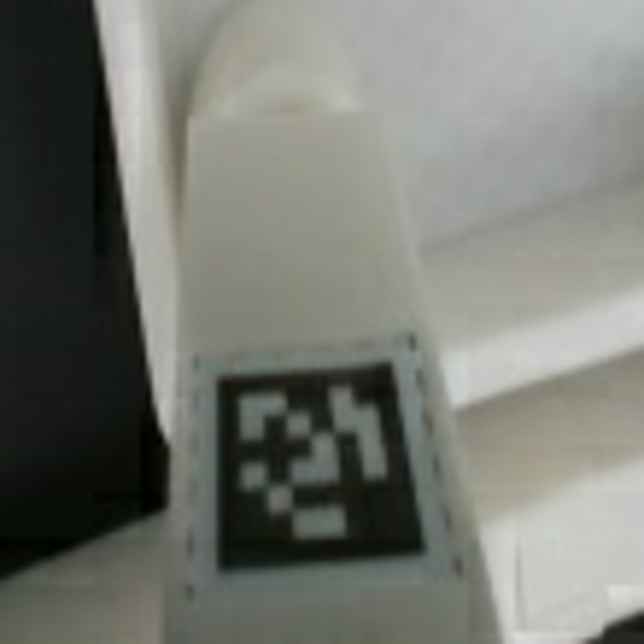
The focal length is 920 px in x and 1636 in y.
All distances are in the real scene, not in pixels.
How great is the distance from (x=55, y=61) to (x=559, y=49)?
97 mm

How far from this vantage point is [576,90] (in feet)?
0.61

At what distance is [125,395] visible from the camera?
0.626 feet

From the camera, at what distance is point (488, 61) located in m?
0.18

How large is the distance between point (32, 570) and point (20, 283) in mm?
38

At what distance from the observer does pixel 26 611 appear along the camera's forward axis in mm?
189

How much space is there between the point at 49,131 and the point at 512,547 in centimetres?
9.9

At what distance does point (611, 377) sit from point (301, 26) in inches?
2.83

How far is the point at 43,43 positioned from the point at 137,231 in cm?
2.6

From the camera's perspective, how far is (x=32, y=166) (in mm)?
176

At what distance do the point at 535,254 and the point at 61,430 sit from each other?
10.1cm

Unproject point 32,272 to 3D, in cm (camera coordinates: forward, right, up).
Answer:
(18.2, -5.7, 0.6)

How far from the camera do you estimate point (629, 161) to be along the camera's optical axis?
7.53 inches

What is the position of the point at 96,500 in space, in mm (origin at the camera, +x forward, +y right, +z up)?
(196, -48, -22)

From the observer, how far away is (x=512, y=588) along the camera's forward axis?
0.18 metres

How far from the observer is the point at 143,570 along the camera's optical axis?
0.19 metres

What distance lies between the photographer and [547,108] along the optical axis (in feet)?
0.61

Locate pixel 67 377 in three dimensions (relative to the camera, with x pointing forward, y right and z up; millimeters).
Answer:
(188, -52, -6)
